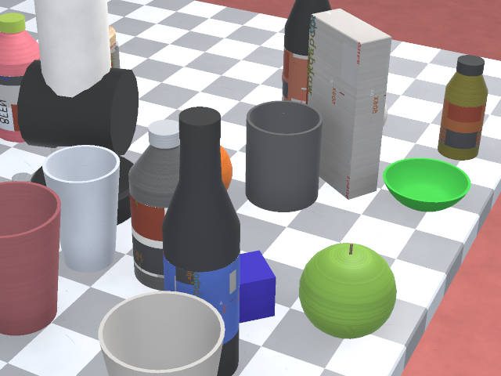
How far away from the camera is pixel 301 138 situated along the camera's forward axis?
95.1 cm

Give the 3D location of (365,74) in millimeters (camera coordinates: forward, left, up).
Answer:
(943, -116, 113)

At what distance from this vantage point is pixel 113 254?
908mm

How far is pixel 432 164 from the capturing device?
1038 millimetres

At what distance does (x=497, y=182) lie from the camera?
1.055 m

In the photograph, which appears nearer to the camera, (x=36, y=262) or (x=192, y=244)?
(x=192, y=244)

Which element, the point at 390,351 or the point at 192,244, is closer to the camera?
the point at 192,244

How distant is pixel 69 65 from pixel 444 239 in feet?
1.342

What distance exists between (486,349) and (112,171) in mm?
1104

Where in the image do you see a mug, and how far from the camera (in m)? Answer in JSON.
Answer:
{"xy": [282, 156], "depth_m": 0.957}

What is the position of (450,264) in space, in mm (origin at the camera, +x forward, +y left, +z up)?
(918, -195, -74)

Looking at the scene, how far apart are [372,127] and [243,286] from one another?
0.854ft

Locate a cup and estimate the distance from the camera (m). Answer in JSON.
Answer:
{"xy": [85, 204], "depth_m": 0.848}

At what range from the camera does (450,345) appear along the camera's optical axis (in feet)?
5.764

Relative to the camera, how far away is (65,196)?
844 millimetres

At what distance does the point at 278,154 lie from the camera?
957 mm

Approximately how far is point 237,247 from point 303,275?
108 millimetres

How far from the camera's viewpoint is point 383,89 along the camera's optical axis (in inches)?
38.00

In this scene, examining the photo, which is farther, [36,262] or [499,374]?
[499,374]
